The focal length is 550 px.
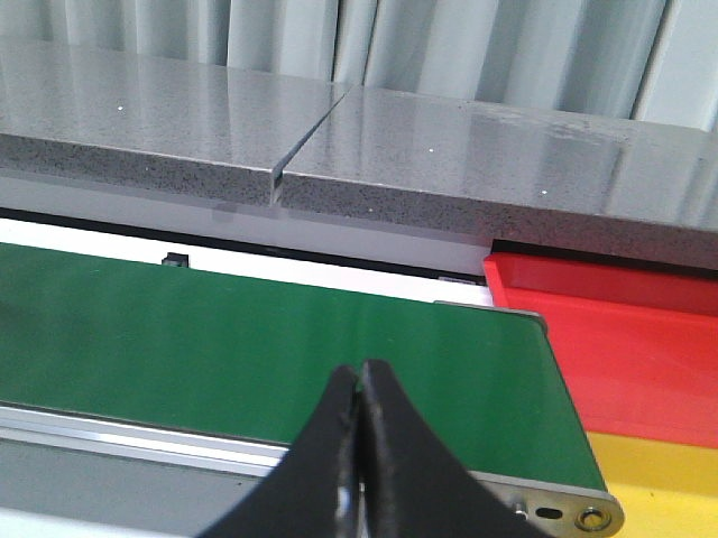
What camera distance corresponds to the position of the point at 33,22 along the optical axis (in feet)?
3.770

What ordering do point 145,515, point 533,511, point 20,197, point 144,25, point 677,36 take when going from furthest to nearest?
point 144,25, point 677,36, point 20,197, point 145,515, point 533,511

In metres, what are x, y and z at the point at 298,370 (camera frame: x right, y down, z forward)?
(-0.031, 0.063, 0.302)

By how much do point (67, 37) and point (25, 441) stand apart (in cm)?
111.2

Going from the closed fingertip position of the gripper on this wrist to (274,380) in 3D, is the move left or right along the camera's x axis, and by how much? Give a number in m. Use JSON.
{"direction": "left", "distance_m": 0.046}

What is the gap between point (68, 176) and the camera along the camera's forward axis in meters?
0.549

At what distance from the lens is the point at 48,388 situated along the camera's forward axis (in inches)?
10.58

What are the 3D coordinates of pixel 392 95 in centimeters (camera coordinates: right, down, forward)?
(6.7, -29.3, 101.1)

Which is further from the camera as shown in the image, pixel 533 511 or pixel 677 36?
pixel 677 36

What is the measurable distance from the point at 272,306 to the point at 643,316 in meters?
0.386

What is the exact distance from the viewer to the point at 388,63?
107.2 cm

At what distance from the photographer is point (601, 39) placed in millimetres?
1049

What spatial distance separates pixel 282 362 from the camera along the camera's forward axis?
12.06 inches

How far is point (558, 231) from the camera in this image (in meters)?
0.524

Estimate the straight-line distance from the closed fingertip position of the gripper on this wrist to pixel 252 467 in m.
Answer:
0.161

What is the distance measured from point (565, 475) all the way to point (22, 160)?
1.799 ft

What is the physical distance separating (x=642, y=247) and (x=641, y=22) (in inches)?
26.94

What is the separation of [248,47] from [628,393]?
944 millimetres

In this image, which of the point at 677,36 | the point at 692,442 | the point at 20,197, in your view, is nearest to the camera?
the point at 692,442

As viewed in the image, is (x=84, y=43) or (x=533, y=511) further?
(x=84, y=43)

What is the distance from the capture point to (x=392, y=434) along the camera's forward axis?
8.4 centimetres

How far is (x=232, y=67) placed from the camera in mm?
1086

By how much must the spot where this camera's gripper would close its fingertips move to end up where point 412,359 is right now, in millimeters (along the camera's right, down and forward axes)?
(30, 28, 206)

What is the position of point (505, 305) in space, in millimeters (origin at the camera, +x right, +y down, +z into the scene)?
(129, 42, 474)

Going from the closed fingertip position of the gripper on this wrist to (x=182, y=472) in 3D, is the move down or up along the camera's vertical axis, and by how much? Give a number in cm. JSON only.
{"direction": "down", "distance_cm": 6.9}

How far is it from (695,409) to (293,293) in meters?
0.317

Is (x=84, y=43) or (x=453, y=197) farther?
(x=84, y=43)
